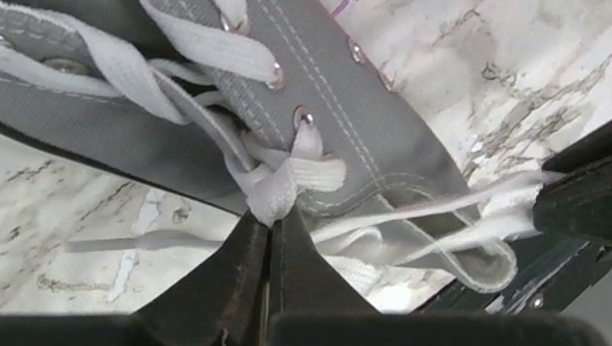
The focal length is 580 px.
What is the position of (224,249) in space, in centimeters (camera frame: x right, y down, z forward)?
(-1.5, 1.4, 10.9)

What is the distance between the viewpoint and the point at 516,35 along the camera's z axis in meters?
0.279

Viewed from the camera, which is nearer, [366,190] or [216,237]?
[366,190]

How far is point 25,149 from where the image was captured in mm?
169

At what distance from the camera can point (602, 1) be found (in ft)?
1.016

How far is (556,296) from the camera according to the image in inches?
17.18

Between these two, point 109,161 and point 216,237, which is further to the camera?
point 216,237

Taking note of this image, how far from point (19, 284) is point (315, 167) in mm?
109

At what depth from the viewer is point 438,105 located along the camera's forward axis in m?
0.267

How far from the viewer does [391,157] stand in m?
0.177

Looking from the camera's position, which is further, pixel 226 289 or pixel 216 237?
pixel 216 237

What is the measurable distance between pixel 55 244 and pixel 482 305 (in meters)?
0.283

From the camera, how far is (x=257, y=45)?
0.134m

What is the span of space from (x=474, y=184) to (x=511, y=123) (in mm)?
38

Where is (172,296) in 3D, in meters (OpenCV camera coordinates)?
(-0.020, 0.018, 0.086)

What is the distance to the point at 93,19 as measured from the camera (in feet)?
0.394

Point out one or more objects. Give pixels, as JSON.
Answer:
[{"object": "white lace", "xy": [152, 88]}]

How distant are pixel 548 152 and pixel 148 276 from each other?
9.70 inches
